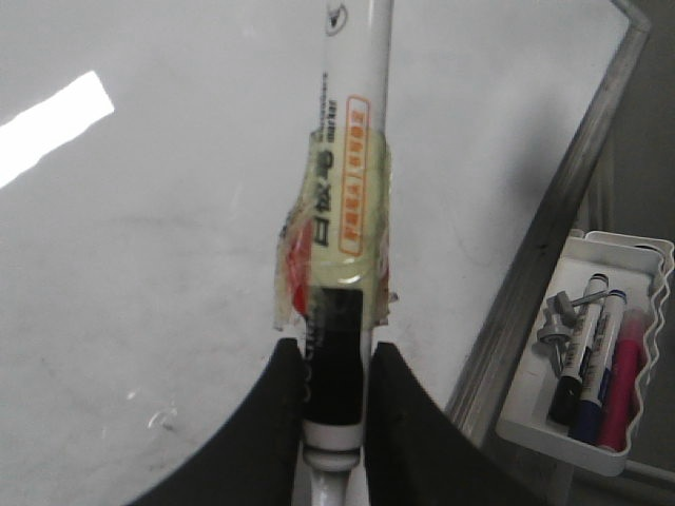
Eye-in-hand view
Q: What's the depth of the spot at [46, 441] in this frame?
A: The depth is 14.7 centimeters.
Q: Check whether the spot at [141, 376] lies at a greater depth than the spot at [540, 298]. Reply YES or NO.
A: NO.
Q: Depth reading at the spot at [576, 329]?
A: About 42.7 centimeters from the camera.
Q: depth of the spot at [236, 235]
A: Its depth is about 20.2 centimeters.
Q: Looking at this photo, what's the depth of the spot at [554, 156]?
A: 33.2 centimeters, roughly.
